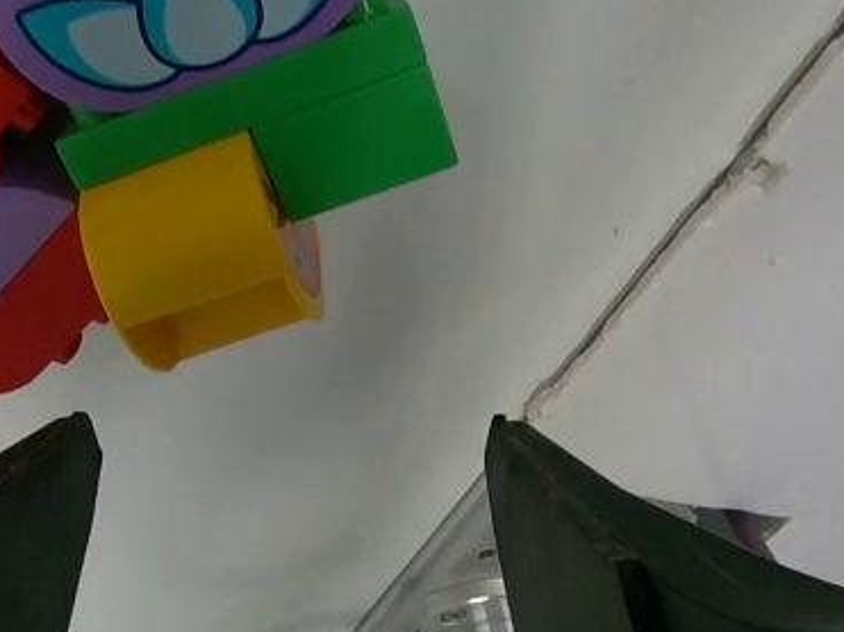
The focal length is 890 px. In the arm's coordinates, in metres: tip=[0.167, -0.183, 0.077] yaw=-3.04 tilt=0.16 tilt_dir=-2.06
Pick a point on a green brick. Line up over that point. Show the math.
Green brick: pixel (349, 148)
Spot straight below the gripper: (280, 334)
Error right in the image ≈ 0.013 m
Error up in the image ≈ 0.034 m
Image right, in the arm's axes = (cos(yaw), sin(yaw)) = (cos(-3.04), sin(-3.04)) = (-0.995, -0.101)
Image up, in the arm's axes = (-sin(yaw), cos(yaw)) = (0.101, -0.995)
Move = error right * image right + error up * image up = 0.013 * (-0.995, -0.101) + 0.034 * (0.101, -0.995) = (-0.010, -0.035) m
Target = tip + move = (0.167, -0.183) + (-0.010, -0.035) = (0.157, -0.218) m
Length of the move = sqrt((-0.010)^2 + (-0.035)^2) = 0.036 m
Already lined up (within 0.02 m)? 0.036 >= 0.02, so no
